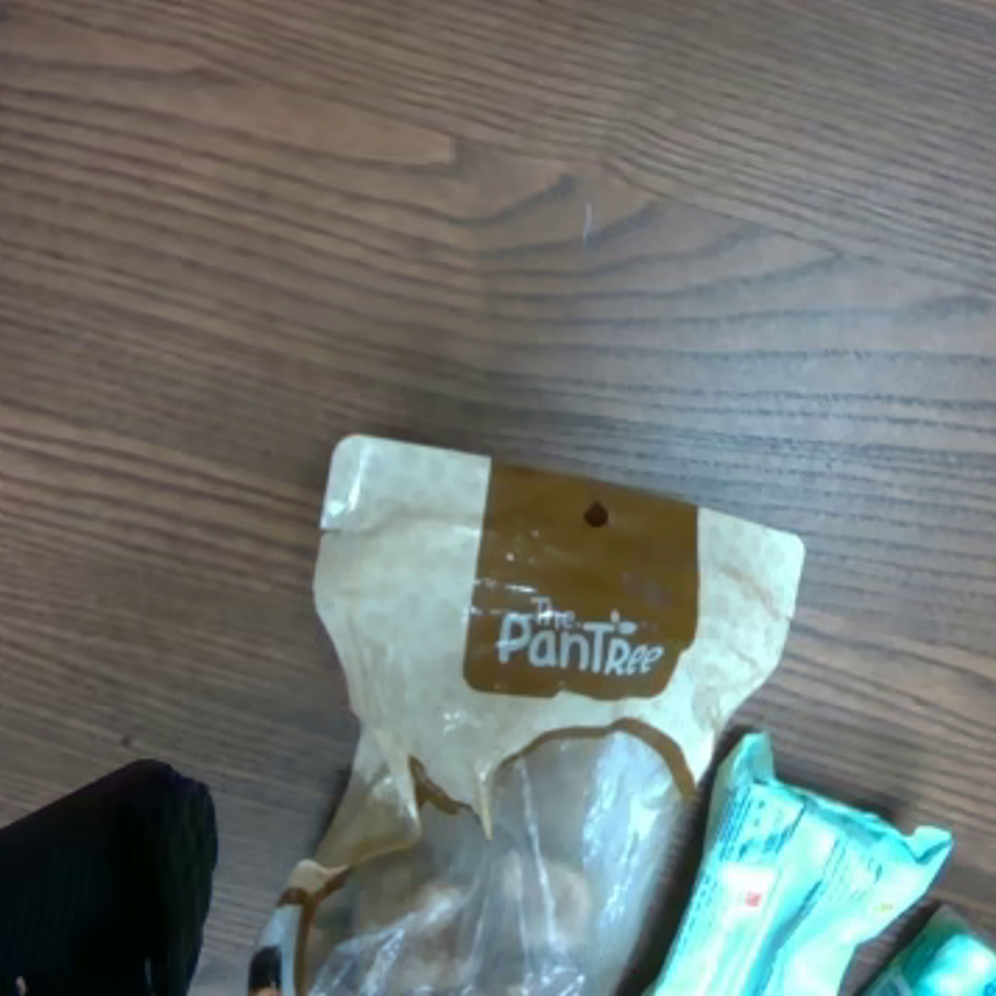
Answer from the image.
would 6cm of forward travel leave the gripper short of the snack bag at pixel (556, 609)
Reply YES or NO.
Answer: YES
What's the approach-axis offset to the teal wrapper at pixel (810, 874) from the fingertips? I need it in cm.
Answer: Around 12.8cm forward.
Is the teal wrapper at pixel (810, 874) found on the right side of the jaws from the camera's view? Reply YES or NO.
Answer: YES
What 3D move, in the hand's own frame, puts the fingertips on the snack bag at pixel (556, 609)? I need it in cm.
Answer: The gripper should go 2.0cm left, 6.8cm down and 14.3cm forward.
